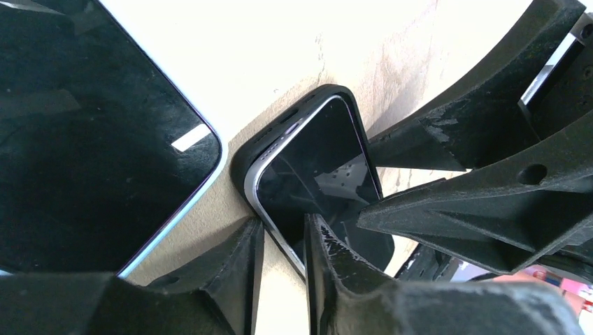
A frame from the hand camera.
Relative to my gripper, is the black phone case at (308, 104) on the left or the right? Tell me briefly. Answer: Should be right.
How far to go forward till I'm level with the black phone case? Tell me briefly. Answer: 1.4 inches ahead.
